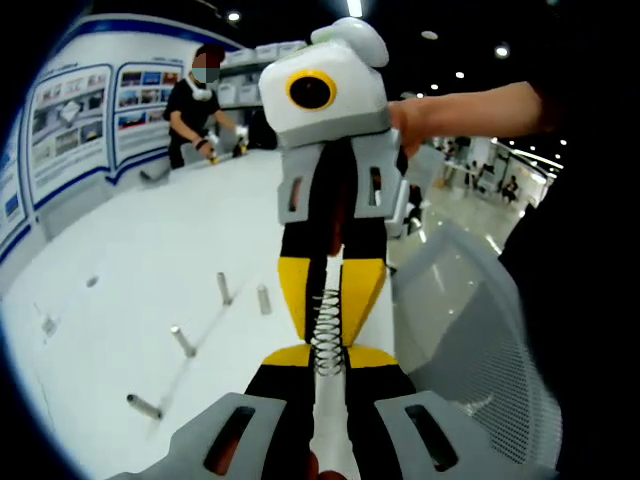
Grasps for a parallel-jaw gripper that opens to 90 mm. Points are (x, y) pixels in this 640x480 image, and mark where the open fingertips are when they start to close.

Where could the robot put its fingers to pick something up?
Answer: [[250, 300], [276, 298]]

